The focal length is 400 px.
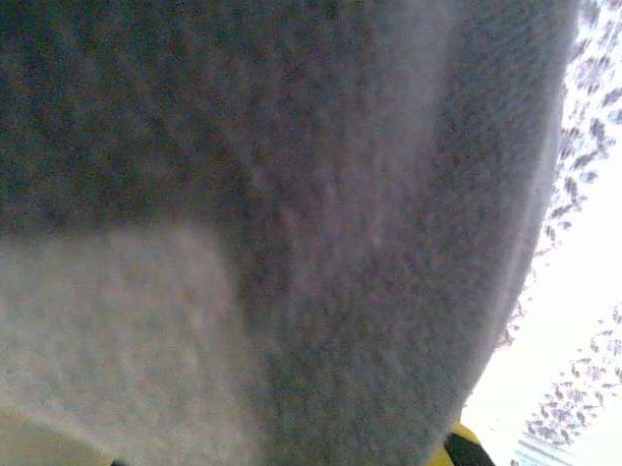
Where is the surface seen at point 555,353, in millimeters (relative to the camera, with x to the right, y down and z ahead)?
(323, 160, 530)

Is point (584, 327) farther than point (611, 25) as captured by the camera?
Yes

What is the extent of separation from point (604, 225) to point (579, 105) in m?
0.13

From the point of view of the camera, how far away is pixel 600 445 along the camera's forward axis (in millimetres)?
601

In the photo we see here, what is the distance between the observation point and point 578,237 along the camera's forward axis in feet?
1.36

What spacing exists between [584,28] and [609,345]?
0.36 metres

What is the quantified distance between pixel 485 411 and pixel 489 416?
0.57 inches

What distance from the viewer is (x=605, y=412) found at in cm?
55.2

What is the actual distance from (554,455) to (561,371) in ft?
0.70

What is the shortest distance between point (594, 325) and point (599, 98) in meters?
0.28

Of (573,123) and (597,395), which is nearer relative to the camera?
(573,123)

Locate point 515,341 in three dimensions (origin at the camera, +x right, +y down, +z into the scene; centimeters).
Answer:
(28.1, 14.9, 55.2)

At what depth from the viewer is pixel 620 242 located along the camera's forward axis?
39.7 centimetres

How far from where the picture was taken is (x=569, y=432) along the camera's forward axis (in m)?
0.62

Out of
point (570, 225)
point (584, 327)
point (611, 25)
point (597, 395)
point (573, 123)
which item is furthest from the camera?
point (597, 395)

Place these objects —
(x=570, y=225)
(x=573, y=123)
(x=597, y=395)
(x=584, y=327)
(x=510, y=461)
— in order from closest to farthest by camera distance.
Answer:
(x=573, y=123)
(x=570, y=225)
(x=584, y=327)
(x=597, y=395)
(x=510, y=461)

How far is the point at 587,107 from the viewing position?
1.119 ft

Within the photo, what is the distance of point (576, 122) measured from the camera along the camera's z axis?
0.35 metres

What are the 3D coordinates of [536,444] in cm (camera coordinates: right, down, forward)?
(37.8, 35.4, 66.7)

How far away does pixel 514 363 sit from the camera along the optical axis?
1.909ft

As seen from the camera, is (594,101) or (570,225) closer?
(594,101)

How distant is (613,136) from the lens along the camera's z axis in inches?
13.61

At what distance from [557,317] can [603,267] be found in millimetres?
99
